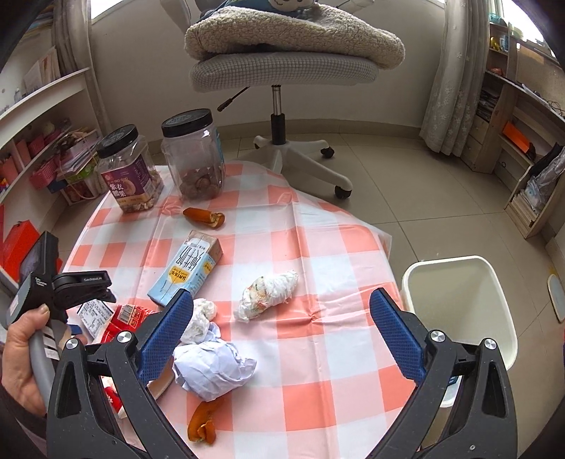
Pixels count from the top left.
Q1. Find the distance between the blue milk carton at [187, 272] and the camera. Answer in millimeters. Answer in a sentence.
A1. Measured from the camera, the blue milk carton at [187, 272] is 260 millimeters away.

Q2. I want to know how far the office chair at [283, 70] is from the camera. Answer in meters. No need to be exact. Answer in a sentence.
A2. Looking through the camera, the office chair at [283, 70] is about 0.35 meters away.

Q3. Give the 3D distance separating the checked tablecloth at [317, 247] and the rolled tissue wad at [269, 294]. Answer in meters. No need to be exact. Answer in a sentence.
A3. The vector from the checked tablecloth at [317, 247] to the rolled tissue wad at [269, 294] has a length of 0.11 meters.

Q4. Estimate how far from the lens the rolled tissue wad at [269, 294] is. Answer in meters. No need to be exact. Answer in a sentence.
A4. The z-distance from the camera to the rolled tissue wad at [269, 294] is 0.24 meters.

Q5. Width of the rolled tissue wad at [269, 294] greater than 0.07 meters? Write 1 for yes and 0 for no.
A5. 0

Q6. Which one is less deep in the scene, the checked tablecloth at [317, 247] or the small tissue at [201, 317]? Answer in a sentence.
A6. Of the checked tablecloth at [317, 247] and the small tissue at [201, 317], the camera is closer to the small tissue.

